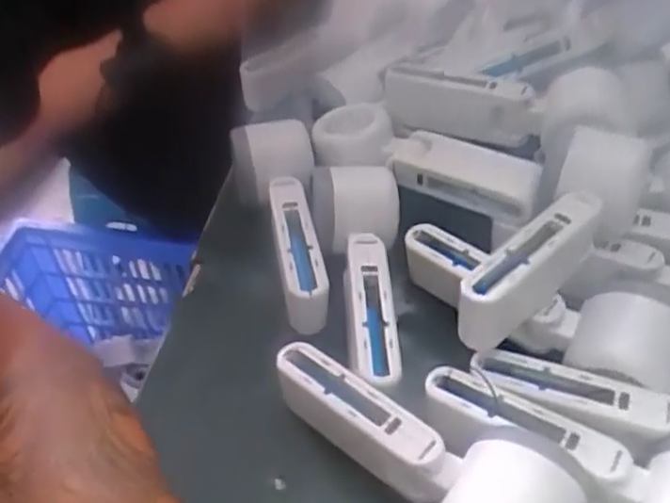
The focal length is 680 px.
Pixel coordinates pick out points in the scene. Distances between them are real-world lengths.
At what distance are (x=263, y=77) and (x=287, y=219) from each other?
125 mm

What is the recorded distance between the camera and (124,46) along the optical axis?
0.58m

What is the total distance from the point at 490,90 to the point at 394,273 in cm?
13.6

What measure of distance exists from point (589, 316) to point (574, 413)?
55 mm

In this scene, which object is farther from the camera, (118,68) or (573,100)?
(118,68)

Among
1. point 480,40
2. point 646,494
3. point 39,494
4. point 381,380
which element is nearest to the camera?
point 39,494

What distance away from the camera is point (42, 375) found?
0.32 meters

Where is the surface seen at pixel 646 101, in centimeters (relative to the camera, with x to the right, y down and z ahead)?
(23.6, -11.4, 51.8)

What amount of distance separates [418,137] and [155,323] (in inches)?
26.36

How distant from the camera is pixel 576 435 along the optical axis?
324mm

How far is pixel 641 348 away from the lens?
0.35 meters

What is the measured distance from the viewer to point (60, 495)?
27.7cm

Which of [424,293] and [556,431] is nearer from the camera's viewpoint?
[556,431]

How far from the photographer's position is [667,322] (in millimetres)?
346

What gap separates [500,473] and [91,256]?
28.31 inches

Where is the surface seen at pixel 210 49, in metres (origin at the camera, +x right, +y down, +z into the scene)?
(-0.086, -0.139, 0.472)

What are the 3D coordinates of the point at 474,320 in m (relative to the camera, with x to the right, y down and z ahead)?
(0.069, 0.034, 0.336)

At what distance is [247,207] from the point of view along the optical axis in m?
0.48

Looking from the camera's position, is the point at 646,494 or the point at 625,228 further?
the point at 625,228

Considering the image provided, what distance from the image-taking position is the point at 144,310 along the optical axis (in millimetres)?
990

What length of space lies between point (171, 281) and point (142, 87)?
0.34 metres

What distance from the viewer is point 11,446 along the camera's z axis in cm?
29.3

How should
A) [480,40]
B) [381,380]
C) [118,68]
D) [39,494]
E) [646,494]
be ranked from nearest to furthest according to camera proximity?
[39,494]
[646,494]
[381,380]
[480,40]
[118,68]
